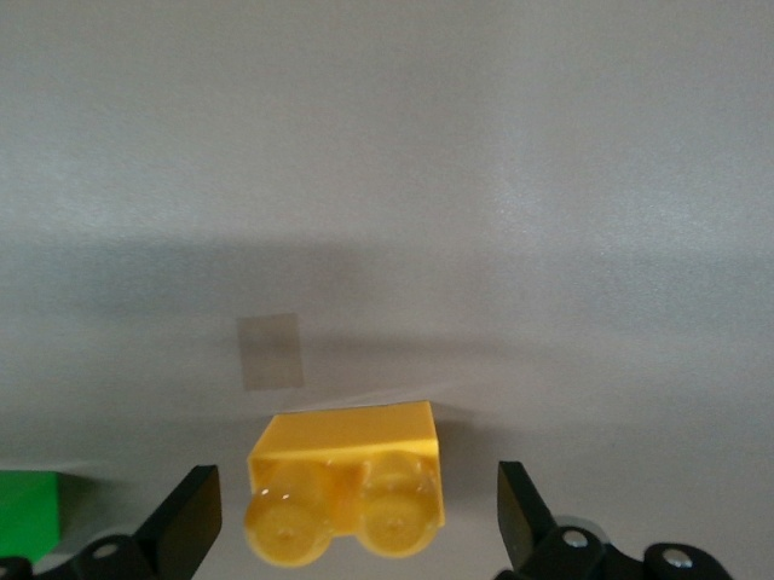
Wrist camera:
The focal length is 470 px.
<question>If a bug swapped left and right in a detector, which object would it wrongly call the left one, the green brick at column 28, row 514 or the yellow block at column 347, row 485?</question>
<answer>The yellow block.</answer>
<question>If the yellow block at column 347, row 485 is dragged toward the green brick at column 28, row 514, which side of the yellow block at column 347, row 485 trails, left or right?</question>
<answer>Right.</answer>
